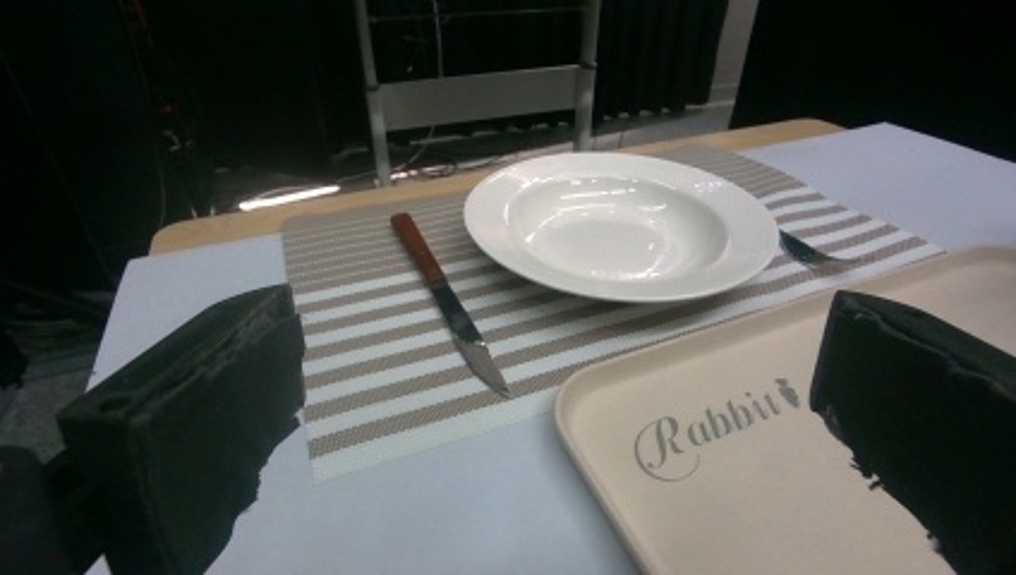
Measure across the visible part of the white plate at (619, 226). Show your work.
Real span ≈ 20.5 cm
Edge pixels: (468, 227), (775, 227)
Span in the image = 775 − 468 = 307 px
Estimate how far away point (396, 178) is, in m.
1.975
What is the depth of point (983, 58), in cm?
91.4
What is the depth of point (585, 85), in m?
1.825
